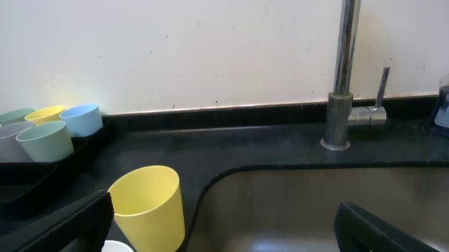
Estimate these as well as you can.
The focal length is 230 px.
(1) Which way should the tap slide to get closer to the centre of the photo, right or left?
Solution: left
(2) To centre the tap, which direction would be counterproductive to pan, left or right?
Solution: left
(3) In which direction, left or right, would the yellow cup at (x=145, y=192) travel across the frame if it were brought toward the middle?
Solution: right
